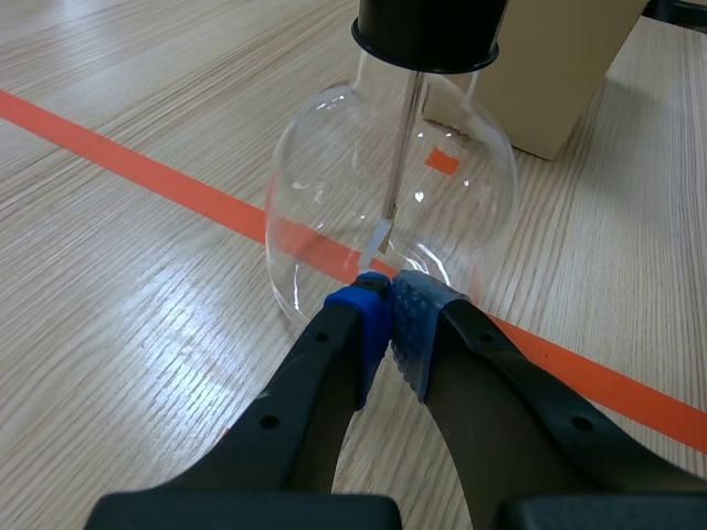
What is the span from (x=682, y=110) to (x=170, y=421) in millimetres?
449

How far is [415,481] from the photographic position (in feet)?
0.510

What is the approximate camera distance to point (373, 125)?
124 mm

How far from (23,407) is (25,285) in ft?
0.192

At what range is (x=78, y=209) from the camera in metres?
0.217

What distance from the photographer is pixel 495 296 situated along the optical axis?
21.4cm

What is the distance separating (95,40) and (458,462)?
388mm

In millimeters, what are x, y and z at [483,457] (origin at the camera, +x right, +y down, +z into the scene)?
(25, 36, 85)

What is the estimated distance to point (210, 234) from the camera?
0.216 m

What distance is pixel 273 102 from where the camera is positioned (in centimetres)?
30.1

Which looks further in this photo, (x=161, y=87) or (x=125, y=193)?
(x=161, y=87)

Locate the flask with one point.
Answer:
(331,189)

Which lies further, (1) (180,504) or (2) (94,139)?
(2) (94,139)

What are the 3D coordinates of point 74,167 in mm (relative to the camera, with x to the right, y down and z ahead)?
(-155, -59, 235)

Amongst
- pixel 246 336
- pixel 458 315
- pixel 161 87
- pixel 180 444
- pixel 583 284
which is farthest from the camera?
pixel 161 87

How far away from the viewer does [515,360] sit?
3.20 inches

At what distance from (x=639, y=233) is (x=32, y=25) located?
45.5 cm

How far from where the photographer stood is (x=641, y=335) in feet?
0.687
